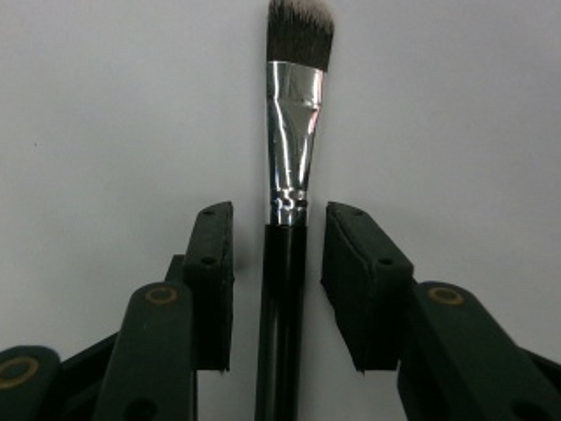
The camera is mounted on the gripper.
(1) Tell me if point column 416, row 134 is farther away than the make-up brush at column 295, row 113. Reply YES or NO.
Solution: YES
